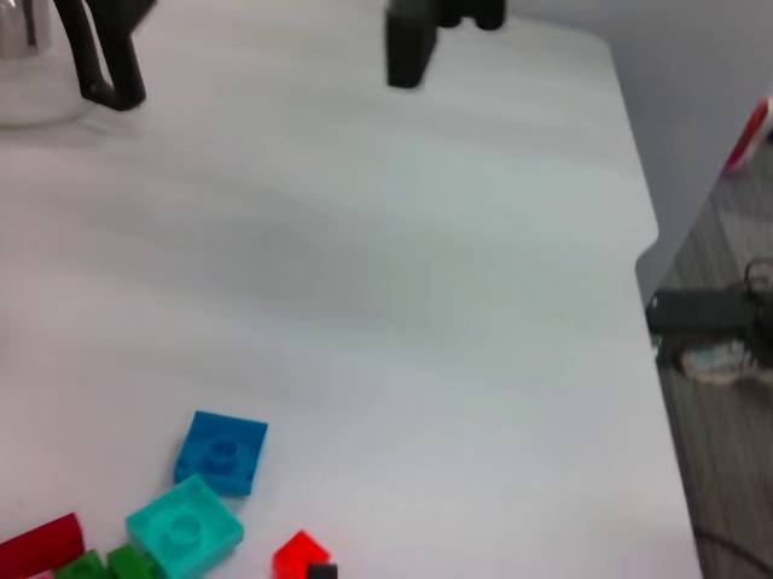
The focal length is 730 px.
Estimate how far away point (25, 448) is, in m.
0.30
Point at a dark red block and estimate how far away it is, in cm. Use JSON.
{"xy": [50, 545], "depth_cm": 26.2}
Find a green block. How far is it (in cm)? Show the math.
Location: (125, 560)
Edges: (108, 561), (152, 561)
Size in pixels = 152 - 108 = 44 px
Real size ≈ 1.6 cm
Distance = focal length * real size / size in pixels = 730 * 1.6 / 44 = 26.5 cm
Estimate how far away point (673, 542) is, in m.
0.32
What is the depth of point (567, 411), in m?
0.37
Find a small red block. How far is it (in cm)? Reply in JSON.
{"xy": [302, 551], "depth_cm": 27.7}
